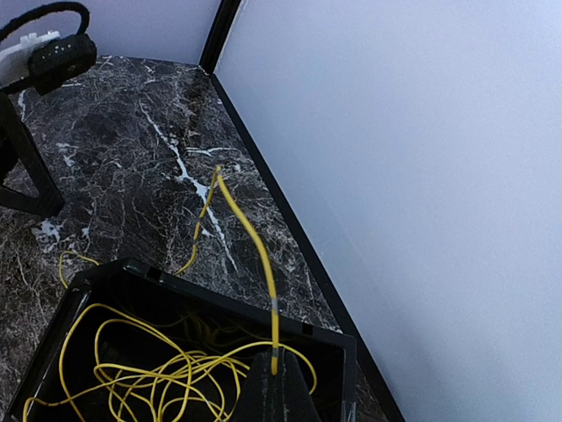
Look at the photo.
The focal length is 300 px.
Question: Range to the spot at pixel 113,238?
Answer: The camera is 23.1 cm from the spot at pixel 113,238.

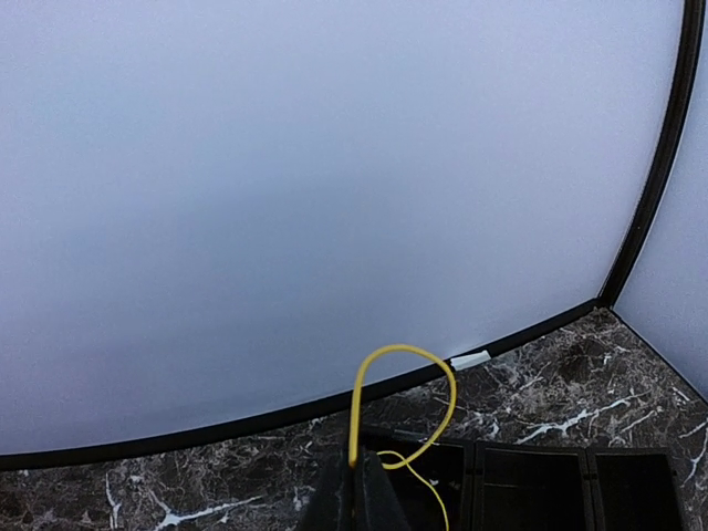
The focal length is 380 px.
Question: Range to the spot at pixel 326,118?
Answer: The camera is 28.0 cm from the spot at pixel 326,118.

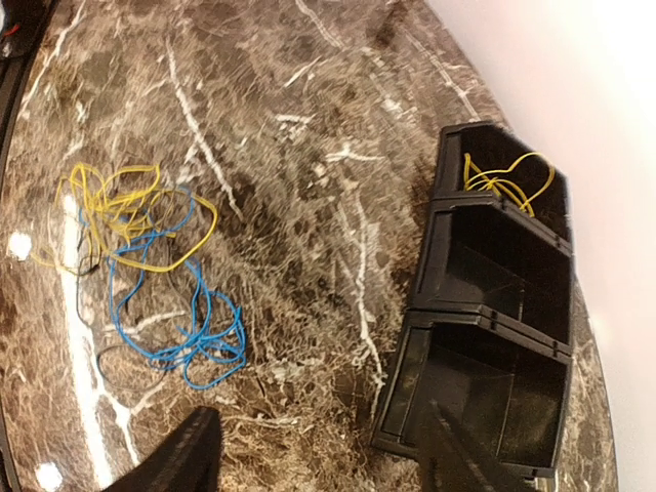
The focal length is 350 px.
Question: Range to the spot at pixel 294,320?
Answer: The camera is 29.2 cm from the spot at pixel 294,320.

